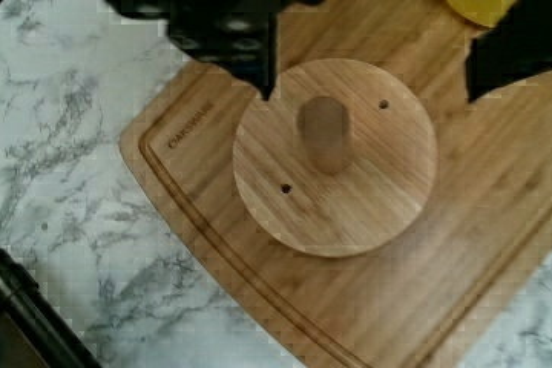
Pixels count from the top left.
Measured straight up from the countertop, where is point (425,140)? 0.043 m
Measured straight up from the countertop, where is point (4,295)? 0.089 m
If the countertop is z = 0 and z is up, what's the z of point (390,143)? 0.043 m
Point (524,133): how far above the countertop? 0.017 m
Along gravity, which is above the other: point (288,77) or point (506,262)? point (288,77)
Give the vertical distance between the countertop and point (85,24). 0.000 m
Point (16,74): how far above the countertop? 0.000 m
